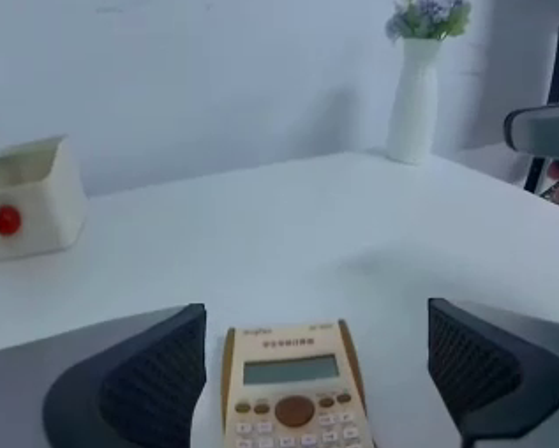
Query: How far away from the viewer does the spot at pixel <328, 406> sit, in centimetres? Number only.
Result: 13.9
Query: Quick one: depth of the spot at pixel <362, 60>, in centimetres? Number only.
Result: 56.7
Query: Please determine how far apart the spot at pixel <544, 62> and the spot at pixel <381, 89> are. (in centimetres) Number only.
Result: 147.0
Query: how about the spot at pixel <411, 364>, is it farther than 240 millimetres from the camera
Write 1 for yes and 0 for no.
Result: 0
